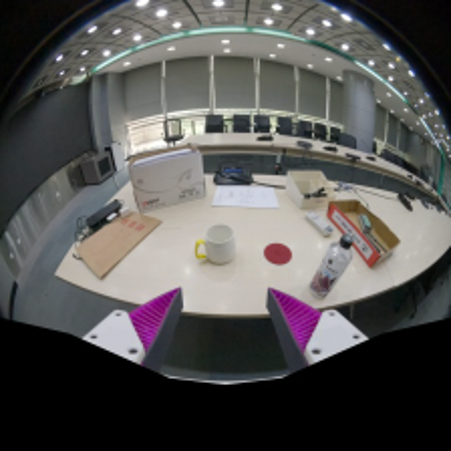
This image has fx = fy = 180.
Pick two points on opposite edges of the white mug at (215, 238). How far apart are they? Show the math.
Real size ≈ 10.7 cm
Edge pixels: (215, 226), (215, 262)
Size in the image = 262 - 226 = 36 px
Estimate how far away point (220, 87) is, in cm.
384.4
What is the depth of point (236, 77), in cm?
366.9
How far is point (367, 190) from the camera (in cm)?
95.7
